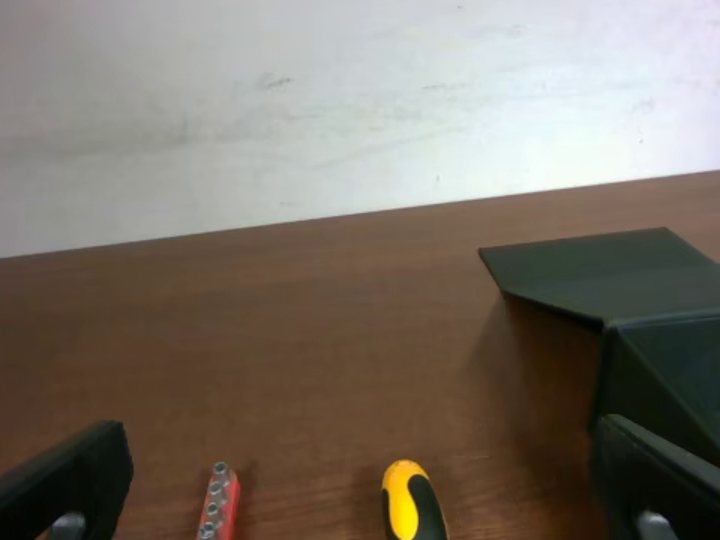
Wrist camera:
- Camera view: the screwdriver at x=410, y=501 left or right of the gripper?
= right
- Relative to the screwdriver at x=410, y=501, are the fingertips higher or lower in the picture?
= higher
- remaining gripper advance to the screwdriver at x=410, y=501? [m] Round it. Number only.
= 0.09
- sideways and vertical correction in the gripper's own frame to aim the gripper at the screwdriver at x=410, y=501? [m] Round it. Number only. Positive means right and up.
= 0.02, -0.14
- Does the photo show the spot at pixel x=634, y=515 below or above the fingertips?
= below
